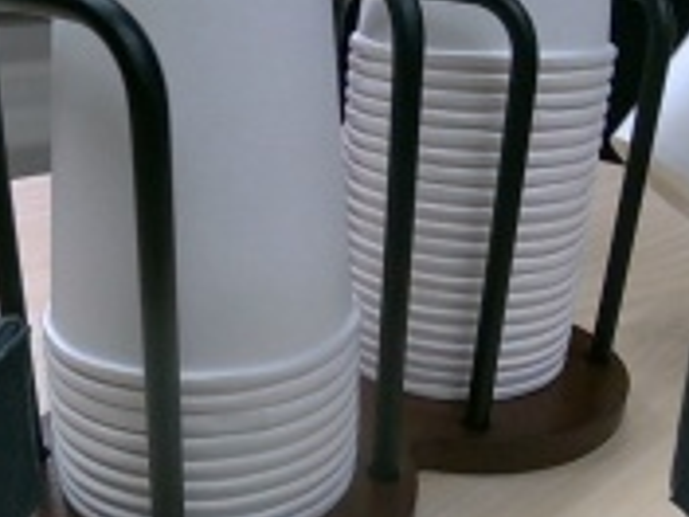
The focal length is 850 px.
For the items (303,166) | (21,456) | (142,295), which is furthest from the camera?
(303,166)

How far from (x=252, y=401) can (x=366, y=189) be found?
0.297 ft

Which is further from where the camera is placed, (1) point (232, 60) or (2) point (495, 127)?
(2) point (495, 127)

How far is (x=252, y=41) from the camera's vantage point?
0.160 meters

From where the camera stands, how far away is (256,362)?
0.173 metres

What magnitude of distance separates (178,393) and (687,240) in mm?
352

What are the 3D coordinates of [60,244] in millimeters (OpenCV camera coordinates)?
(-60, -3, 176)

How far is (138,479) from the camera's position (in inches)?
6.99

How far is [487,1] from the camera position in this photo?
20.2cm

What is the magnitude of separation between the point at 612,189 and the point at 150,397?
0.442m

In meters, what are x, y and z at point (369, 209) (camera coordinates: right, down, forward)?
(0.006, -0.014, 0.246)

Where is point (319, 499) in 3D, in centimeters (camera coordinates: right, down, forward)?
(-0.6, 5.6, 19.5)

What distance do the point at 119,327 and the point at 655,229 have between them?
35.7cm

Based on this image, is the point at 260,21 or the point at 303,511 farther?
the point at 303,511

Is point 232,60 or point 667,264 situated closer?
point 232,60

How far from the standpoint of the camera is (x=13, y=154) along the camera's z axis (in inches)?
65.80

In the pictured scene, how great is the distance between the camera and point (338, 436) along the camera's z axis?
196 millimetres

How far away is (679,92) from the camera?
297 mm

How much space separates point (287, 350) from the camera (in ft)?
0.580

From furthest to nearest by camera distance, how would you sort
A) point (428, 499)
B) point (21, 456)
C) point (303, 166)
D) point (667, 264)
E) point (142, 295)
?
point (667, 264)
point (428, 499)
point (303, 166)
point (142, 295)
point (21, 456)

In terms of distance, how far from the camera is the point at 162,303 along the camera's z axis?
0.146 meters

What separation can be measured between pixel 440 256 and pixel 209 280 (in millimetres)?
90

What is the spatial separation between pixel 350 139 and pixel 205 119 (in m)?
0.097
